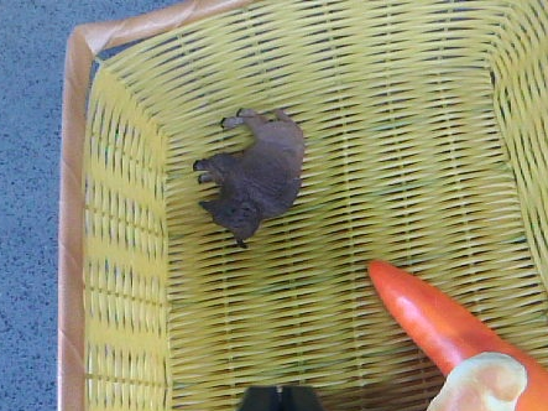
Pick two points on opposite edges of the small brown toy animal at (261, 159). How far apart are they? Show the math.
Real span: about 7.7 cm
Endpoints: (207, 211), (297, 125)
Span in pixels = sqrt((297 - 207)^2 + (211 - 125)^2) = 124 px
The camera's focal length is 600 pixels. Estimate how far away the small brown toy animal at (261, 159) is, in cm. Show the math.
Distance = focal length * real span / span in pixels = 600 * 7.7 / 124 = 37.3 cm
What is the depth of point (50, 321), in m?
0.38
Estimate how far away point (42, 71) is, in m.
0.43
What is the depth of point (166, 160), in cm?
38.5
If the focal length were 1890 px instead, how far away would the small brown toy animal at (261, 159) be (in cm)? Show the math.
Distance = focal length * real span / span in pixels = 1890 * 7.7 / 124 = 117.4 cm
